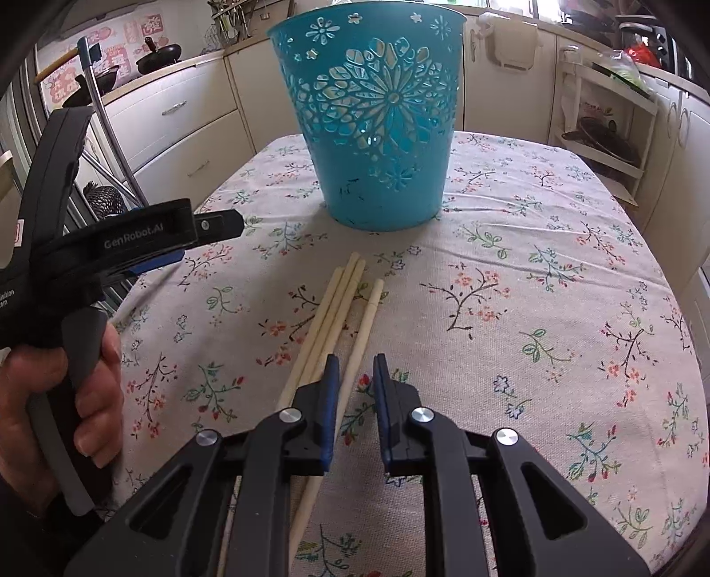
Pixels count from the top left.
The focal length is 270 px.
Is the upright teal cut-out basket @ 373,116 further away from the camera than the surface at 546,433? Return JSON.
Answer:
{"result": true}
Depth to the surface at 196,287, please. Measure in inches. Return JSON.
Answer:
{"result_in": 7.2}
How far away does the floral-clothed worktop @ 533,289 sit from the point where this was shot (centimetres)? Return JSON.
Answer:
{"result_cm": 14.7}
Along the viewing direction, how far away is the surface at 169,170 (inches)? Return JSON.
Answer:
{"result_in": 34.1}
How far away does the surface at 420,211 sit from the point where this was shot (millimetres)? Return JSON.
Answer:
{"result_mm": 189}
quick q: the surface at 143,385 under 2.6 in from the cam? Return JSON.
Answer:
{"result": false}
